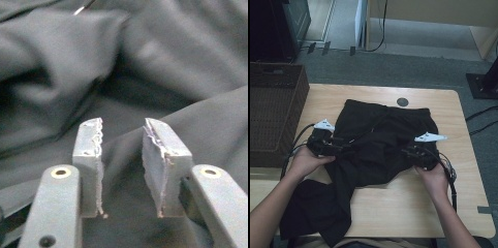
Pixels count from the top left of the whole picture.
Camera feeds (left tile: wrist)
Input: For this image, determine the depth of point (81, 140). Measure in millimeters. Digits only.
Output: 86
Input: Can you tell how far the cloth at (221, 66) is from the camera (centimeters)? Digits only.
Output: 18.3
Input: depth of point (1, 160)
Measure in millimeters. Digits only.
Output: 159
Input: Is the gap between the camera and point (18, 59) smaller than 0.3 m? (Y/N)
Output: Y.
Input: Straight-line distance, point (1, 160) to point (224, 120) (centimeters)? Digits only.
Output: 16.1
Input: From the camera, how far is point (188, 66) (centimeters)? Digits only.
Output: 18.3
